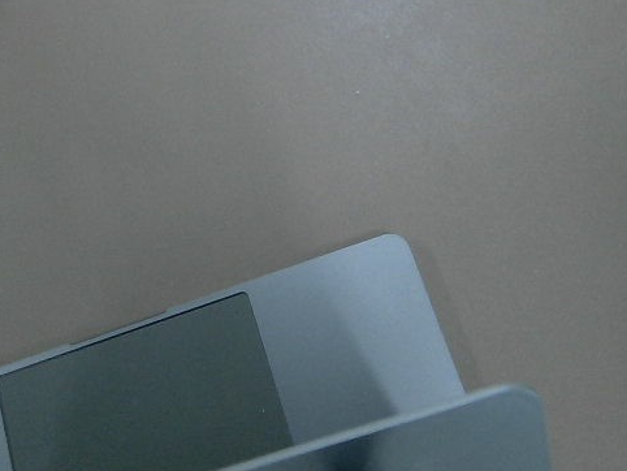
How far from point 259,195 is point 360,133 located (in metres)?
0.06

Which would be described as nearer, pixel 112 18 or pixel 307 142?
pixel 307 142

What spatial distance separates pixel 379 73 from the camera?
0.33 metres

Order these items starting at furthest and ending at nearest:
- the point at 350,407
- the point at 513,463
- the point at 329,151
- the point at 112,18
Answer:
1. the point at 112,18
2. the point at 329,151
3. the point at 350,407
4. the point at 513,463

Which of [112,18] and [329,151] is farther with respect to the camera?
[112,18]

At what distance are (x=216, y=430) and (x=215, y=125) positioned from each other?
6.28 inches

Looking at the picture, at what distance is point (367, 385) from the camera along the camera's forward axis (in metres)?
0.29

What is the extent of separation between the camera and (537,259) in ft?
0.99

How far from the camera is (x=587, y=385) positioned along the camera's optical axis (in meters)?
0.29

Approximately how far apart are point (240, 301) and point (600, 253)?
0.592 feet

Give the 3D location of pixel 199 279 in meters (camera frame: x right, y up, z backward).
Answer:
(-0.060, -0.023, -0.316)

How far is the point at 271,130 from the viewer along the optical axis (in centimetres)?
32.8

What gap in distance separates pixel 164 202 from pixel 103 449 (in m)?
0.13

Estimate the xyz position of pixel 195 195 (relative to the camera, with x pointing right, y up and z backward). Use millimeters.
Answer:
(-64, 22, -325)

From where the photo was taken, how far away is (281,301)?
0.30 m

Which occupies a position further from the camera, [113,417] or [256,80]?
[256,80]

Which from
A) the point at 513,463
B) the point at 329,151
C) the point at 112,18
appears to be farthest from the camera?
the point at 112,18

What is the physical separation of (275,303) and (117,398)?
0.297 feet

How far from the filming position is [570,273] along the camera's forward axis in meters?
0.30

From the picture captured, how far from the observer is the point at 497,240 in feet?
1.00

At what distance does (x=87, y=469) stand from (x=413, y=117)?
0.24 metres

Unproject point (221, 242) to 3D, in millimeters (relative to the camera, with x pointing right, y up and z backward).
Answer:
(-49, -4, -319)

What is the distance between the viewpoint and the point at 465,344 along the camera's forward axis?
298mm
